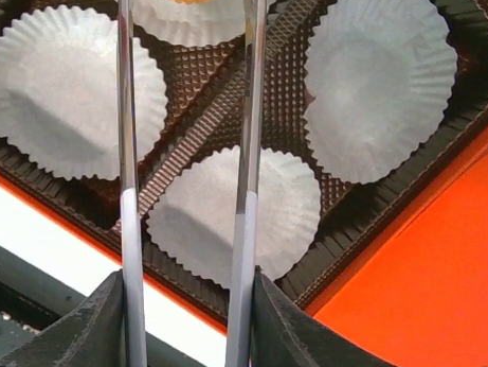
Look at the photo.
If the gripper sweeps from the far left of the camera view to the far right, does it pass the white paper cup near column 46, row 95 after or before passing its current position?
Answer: before
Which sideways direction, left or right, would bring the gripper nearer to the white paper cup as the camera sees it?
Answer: left
